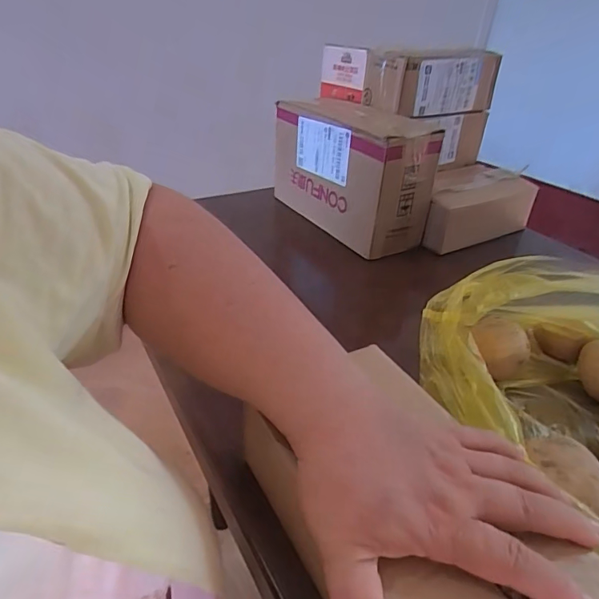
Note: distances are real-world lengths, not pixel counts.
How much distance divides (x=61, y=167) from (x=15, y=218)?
0.167 ft

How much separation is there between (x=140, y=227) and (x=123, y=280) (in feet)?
0.12

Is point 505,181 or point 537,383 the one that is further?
point 505,181

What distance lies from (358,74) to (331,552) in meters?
0.78

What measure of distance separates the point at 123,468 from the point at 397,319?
0.50m

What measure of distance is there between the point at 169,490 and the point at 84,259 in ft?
0.42

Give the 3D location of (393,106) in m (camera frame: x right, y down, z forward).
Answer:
(0.145, -0.298, 0.700)

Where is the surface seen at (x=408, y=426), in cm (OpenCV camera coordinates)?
(6.0, 6.9, 24.7)

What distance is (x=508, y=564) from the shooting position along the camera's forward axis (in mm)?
202

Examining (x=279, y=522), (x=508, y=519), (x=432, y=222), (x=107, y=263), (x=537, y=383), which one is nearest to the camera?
(x=508, y=519)

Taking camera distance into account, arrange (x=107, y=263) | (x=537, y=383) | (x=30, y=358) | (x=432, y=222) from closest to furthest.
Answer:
(x=30, y=358)
(x=107, y=263)
(x=537, y=383)
(x=432, y=222)

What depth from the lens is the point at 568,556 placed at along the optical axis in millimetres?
227

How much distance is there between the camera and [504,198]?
0.70m

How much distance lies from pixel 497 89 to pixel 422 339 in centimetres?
210.9

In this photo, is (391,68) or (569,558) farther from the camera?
(391,68)

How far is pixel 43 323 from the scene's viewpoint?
217 millimetres

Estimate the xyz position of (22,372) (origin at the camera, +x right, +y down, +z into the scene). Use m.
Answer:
(-0.118, 0.031, 0.193)

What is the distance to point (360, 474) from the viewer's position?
21.5cm

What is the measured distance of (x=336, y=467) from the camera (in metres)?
0.22

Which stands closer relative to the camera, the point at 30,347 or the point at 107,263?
the point at 30,347

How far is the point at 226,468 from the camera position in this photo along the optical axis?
1.182 feet

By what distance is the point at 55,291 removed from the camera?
0.751ft

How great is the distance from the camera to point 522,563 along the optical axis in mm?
203
